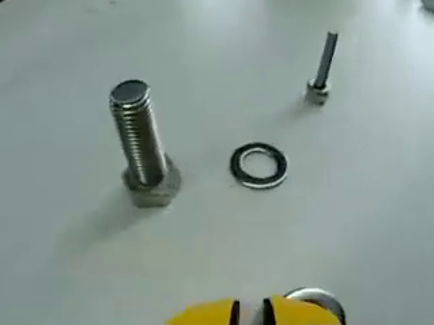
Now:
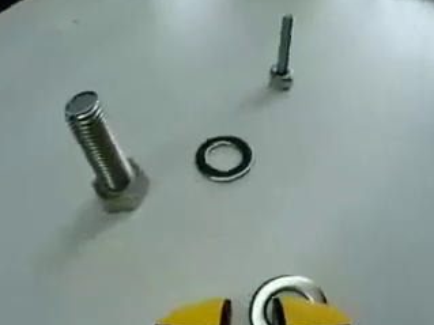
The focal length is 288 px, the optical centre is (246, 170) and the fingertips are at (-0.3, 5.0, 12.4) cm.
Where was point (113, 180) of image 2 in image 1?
[146, 174]
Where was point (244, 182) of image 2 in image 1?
[276, 192]
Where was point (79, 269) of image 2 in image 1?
[102, 262]
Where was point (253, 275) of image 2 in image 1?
[276, 283]
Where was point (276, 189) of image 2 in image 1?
[306, 202]
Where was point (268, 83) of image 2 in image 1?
[305, 96]
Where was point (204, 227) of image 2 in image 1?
[236, 233]
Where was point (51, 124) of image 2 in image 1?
[75, 106]
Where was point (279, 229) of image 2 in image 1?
[307, 241]
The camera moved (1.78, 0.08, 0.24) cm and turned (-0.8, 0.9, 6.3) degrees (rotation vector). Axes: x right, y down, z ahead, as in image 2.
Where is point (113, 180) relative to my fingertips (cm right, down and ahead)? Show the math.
Match in image 1: (146, 174)
Lens distortion: too large to triangulate
Depth ≈ 14.4 cm
Right of the camera ≈ -7.2 cm
Down from the camera ≈ 0.5 cm
Offset = (right, down, depth) - fingertips = (-7.2, 0.5, 14.4) - (-0.3, 5.0, 12.4) = (-6.9, -4.5, 2.0) cm
Would closing now pinch that exact spot? no
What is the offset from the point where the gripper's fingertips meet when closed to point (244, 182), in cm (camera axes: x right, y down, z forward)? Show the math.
Match in image 1: (276, 192)
Lens distortion: small
Without the rotation = (276, 192) rotated by (0.8, -0.9, -6.3) degrees = (273, 185)
Disparity in x = 273 - 244 = 29 px
Pixels from centre = 273 - 246 = 27 px
Depth = (focal length * move right - pixels from centre * move ahead) / disparity = (288 * 1.78 - 27 * 0.24) / 29 = (512.64 - 6.48) / 29 = 506.16 / 29 = 17.5 cm
Right of the camera = (x - centre x) * depth / focal length = (244 - 246) * 17.5 / 288 = -0.1 cm
Down from the camera = (y - centre y) * depth / focal length = (182 - 170) * 17.5 / 288 = 0.7 cm
Offset = (right, down, depth) - fingertips = (-0.1, 0.7, 17.5) - (-0.3, 5.0, 12.4) = (0.2, -4.3, 5.1) cm
Would closing now pinch that exact spot? no
